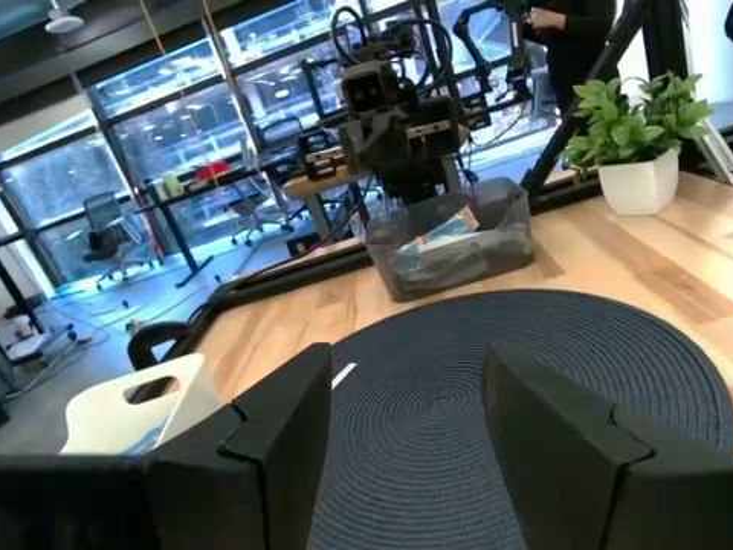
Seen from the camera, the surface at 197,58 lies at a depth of 4.2 m.
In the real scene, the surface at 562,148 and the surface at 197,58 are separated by 4.2 m, point to point.
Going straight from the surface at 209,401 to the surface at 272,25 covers 4.4 m.
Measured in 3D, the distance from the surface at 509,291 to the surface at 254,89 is 4.2 m.
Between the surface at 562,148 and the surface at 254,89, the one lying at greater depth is the surface at 254,89.
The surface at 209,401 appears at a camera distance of 0.4 m.
